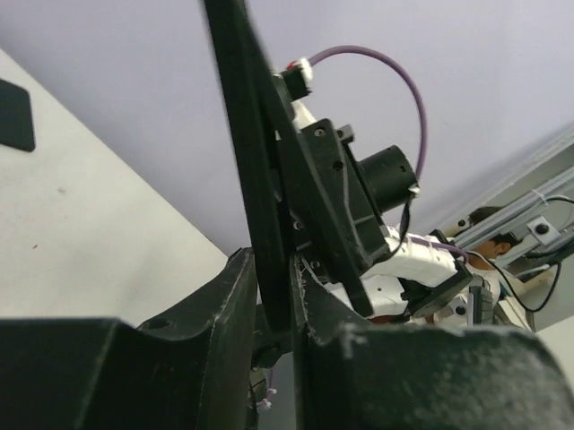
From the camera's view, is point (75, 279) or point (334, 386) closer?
point (334, 386)

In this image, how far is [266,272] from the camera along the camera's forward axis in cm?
13.9

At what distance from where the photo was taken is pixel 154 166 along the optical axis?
0.761m

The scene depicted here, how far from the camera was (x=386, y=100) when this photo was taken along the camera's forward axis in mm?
712

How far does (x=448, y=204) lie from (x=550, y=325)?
194.5 centimetres

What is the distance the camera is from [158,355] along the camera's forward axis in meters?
0.042

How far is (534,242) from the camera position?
747 mm

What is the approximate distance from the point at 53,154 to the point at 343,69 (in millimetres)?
542

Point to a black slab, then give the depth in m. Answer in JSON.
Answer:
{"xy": [256, 161], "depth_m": 0.125}

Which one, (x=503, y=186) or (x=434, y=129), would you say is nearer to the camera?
(x=434, y=129)

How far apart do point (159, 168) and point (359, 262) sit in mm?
681

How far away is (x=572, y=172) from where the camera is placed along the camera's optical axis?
0.682m

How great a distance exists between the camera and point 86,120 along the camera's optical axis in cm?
71.8

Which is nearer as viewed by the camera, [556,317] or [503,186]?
[503,186]

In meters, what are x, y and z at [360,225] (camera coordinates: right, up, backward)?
(0.052, -0.004, -0.240)

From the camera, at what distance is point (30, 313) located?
16.11 inches

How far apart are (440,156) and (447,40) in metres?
0.231

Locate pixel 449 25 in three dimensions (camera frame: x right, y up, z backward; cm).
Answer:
(30.8, 36.2, -65.2)
